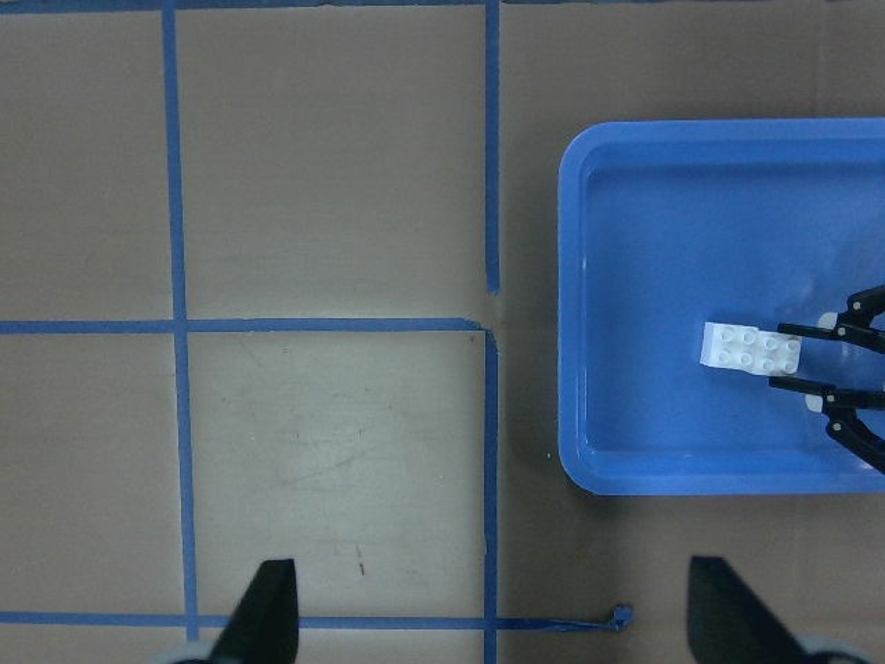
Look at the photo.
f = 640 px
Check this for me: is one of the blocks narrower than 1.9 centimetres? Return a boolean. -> false
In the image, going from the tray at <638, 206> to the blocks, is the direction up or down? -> down
